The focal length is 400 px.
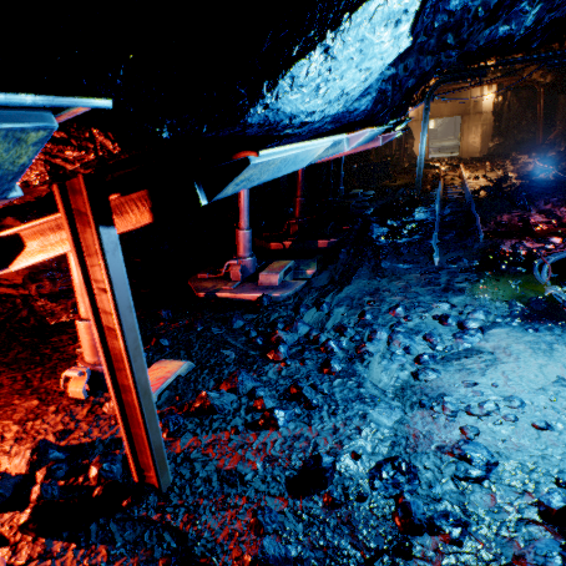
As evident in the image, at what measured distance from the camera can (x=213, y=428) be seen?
125 inches

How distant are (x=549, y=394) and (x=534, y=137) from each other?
23.2 metres

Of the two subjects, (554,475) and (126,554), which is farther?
(554,475)

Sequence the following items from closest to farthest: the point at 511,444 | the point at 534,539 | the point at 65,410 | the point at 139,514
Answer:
1. the point at 534,539
2. the point at 139,514
3. the point at 511,444
4. the point at 65,410

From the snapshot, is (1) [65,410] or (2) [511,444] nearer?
(2) [511,444]

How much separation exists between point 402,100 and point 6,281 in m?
6.50

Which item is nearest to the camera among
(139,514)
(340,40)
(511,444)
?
(340,40)

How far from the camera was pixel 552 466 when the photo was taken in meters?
2.53

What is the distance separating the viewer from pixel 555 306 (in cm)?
506

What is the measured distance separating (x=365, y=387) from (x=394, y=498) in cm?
128

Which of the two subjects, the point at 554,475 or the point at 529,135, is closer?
the point at 554,475

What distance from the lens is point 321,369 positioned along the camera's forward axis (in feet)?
13.0

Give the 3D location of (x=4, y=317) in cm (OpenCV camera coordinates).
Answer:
(-358, 47, 523)

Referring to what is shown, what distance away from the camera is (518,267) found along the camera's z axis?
638cm

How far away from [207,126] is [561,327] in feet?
14.9

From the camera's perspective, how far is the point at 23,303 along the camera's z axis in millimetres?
5487

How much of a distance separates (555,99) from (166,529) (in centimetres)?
2609

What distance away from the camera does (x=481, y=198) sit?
38.8 ft

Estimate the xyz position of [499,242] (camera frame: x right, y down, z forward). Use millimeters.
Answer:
(4209, -750, 7718)

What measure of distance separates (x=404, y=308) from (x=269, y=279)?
2184 millimetres

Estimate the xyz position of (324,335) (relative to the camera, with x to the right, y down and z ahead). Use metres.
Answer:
(0.50, 0.65, 4.67)

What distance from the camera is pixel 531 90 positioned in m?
20.6

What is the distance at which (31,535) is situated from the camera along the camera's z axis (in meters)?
2.32
